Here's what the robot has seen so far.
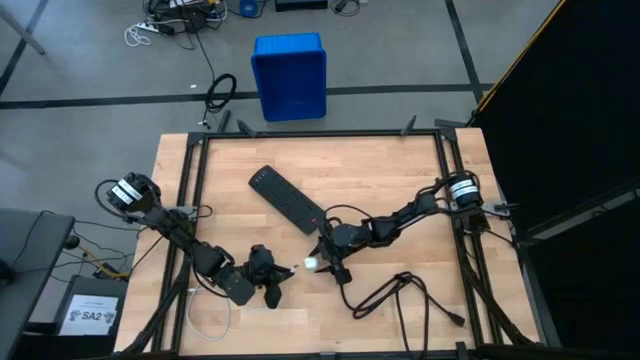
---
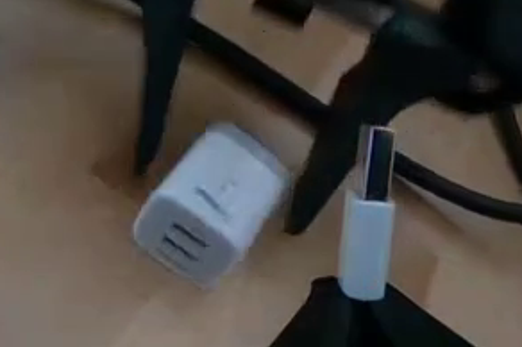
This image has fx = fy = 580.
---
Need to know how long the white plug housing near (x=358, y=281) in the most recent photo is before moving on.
0.6 in
